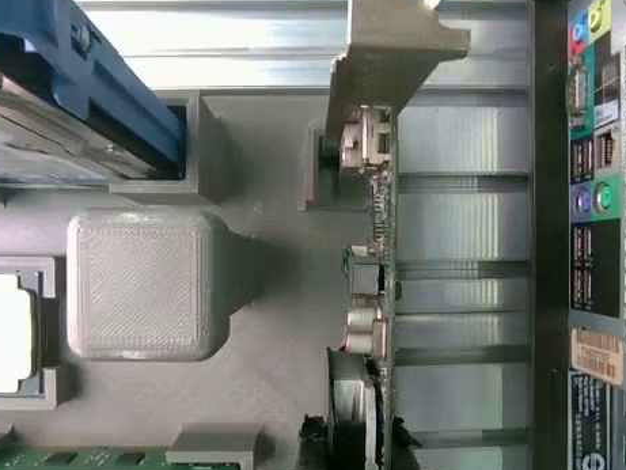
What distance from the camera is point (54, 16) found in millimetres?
101

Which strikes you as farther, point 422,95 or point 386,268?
point 422,95

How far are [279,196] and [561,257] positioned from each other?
127 millimetres

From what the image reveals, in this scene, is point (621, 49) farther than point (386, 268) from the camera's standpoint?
Yes

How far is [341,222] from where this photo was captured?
24.1cm

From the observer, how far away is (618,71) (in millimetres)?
194

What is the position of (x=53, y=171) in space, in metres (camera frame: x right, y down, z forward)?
(-0.091, -0.022, 0.191)

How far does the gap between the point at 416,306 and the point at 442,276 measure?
0.72 inches

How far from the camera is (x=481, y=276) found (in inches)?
9.68

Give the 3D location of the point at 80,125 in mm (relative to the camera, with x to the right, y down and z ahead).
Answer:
(-55, -26, 131)

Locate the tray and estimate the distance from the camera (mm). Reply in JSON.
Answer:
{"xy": [269, 391], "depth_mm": 238}

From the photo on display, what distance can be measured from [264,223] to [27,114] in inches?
5.10

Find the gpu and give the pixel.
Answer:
[376,237]

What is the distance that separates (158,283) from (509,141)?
0.198 metres

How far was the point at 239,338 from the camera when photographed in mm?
239

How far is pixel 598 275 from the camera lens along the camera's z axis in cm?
20.5

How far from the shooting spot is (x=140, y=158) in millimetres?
171

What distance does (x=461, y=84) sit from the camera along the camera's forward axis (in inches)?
9.83

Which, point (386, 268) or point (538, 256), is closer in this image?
point (386, 268)
